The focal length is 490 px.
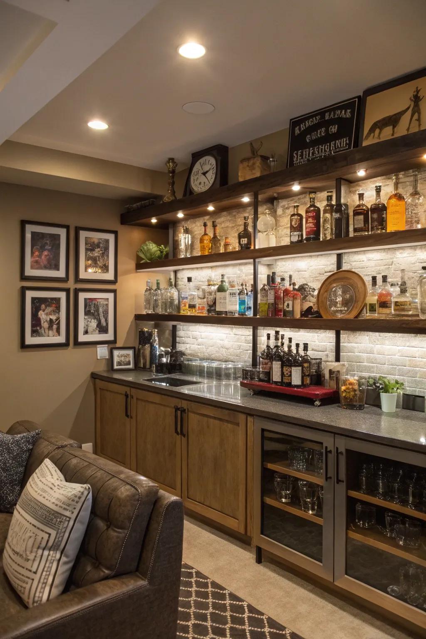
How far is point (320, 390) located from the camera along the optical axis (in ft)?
9.59

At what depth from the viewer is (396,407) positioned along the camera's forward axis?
2.80 m

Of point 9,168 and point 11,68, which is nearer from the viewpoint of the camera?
point 11,68

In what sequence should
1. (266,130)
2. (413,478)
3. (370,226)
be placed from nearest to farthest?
1. (413,478)
2. (370,226)
3. (266,130)

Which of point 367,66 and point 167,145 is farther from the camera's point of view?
point 167,145

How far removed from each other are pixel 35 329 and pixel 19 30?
99.2 inches

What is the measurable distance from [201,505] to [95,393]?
5.48 ft

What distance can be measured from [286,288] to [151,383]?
1287 mm

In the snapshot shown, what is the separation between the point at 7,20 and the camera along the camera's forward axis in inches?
82.7

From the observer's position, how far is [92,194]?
4453 millimetres

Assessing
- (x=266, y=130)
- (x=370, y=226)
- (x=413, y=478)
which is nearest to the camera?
(x=413, y=478)

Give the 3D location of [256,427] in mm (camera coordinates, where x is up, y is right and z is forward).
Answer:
(-636, 257, 2859)

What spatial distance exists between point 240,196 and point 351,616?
2678 mm

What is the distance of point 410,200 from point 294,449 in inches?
61.1

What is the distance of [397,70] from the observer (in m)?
2.67

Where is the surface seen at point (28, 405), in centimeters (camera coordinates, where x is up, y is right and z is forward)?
(-73, -156, 413)

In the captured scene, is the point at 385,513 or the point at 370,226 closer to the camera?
the point at 385,513

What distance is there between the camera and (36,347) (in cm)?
416

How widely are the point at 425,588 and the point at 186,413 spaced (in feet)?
5.79

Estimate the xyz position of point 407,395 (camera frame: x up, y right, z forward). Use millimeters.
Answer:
(-432, 1108, 2771)

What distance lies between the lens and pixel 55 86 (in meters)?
2.43

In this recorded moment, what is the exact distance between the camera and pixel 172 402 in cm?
353

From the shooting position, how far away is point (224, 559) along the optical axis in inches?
115
